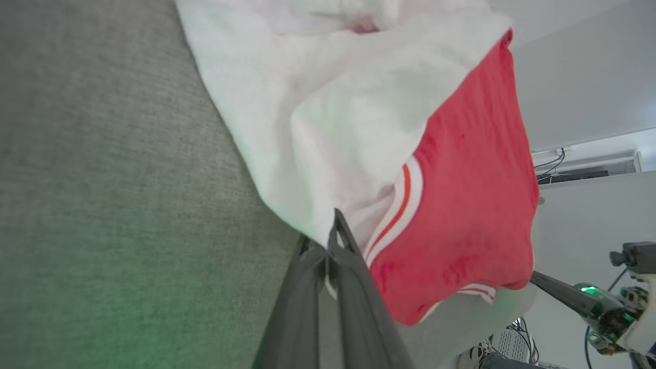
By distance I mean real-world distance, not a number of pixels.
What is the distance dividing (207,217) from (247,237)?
0.065ft

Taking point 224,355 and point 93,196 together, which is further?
point 224,355

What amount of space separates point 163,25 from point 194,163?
5.7 centimetres

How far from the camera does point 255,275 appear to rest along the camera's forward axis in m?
0.116

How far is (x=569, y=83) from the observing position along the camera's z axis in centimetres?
83.4

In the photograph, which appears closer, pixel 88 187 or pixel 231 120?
pixel 88 187

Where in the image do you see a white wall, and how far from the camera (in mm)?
(578, 77), 805 mm

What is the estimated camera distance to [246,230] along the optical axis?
0.371ft

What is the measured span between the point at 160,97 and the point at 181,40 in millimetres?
26

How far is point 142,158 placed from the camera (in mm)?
92

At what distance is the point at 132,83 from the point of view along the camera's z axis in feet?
0.297

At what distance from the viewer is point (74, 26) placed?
8.1 centimetres

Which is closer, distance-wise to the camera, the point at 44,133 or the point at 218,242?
the point at 44,133

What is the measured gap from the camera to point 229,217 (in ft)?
0.357

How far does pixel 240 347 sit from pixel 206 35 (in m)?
0.136

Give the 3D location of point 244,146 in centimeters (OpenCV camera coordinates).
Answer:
(-3.5, -1.4, 10.8)

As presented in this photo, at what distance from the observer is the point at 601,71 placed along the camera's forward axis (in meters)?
0.768

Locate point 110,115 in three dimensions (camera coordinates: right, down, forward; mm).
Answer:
(-76, -22, 86)
